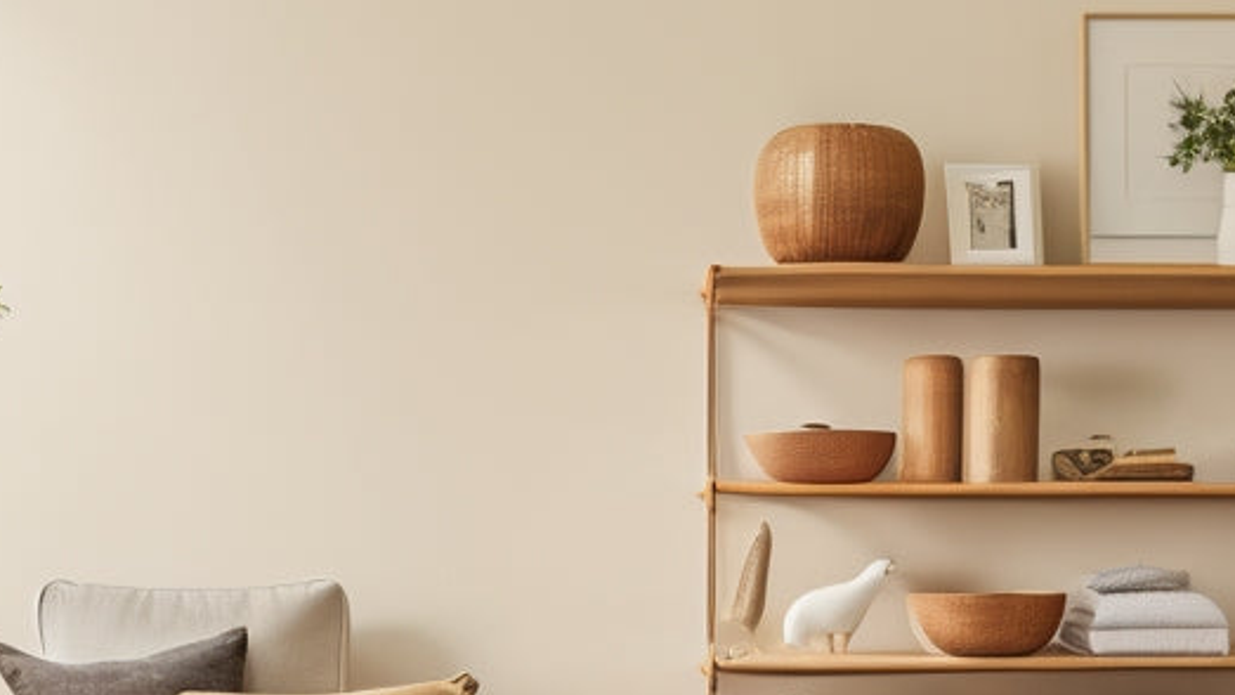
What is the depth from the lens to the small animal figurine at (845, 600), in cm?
406.2
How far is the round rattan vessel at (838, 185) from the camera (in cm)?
407.0
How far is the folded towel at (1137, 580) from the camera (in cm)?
410.2
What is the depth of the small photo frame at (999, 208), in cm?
428.9
